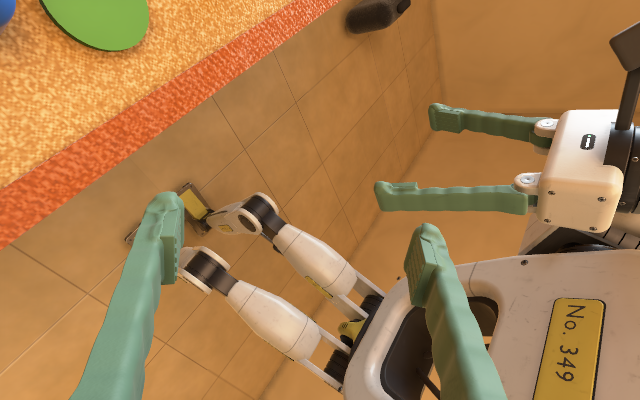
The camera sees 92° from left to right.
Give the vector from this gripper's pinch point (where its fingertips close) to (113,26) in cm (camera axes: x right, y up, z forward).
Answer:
(-21.3, 20.7, 15.9)

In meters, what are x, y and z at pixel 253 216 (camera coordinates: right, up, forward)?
(-0.182, -0.045, 0.843)

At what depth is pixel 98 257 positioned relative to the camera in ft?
3.435

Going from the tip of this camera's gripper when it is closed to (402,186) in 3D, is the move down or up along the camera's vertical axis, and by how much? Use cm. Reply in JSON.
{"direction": "up", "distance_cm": 3.1}

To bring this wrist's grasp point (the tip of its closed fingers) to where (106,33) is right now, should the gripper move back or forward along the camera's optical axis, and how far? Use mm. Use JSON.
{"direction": "forward", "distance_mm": 155}

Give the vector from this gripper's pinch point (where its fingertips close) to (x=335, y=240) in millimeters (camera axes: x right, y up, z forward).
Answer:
(116, -257, 1926)

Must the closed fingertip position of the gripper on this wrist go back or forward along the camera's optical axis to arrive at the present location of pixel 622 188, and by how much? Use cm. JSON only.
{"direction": "forward", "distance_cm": 3.6}

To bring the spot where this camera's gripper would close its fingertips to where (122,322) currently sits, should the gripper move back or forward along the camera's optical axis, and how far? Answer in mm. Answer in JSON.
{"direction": "back", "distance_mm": 89}

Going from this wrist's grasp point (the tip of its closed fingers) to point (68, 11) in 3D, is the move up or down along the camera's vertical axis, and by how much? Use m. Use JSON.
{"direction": "up", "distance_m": 0.205}

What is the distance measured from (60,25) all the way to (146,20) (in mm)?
85

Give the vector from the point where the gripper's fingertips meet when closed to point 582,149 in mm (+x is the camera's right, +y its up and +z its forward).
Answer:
(205, 56, 53)

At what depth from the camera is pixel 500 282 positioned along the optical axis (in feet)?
1.756

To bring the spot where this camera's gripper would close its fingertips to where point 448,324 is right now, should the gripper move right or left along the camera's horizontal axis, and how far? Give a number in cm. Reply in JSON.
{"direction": "right", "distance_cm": 5.7}

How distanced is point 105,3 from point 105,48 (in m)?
0.045

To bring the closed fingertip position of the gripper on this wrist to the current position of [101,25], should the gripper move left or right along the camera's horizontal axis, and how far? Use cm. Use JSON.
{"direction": "left", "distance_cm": 22.1}

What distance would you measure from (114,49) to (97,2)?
4.4cm

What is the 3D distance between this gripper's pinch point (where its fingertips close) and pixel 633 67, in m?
0.226

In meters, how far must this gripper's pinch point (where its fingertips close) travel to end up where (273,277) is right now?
1.604

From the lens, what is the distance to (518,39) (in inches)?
94.41

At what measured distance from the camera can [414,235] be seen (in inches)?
6.78
